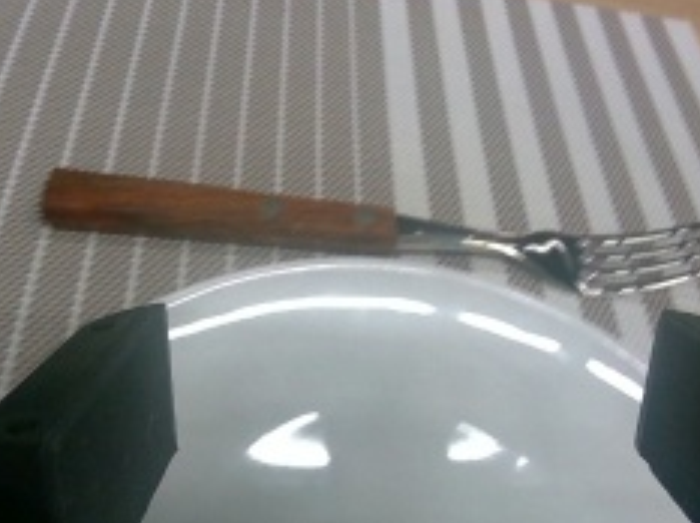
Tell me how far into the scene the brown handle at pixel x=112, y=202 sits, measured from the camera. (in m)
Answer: About 0.180 m.
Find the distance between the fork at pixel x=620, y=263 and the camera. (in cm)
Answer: About 21.5 cm.
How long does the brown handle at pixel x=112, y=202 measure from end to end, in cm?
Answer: About 9.8 cm.
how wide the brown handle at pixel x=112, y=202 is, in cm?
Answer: About 1.5 cm.
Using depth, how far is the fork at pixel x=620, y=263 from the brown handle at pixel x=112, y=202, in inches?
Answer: About 6.3 in.
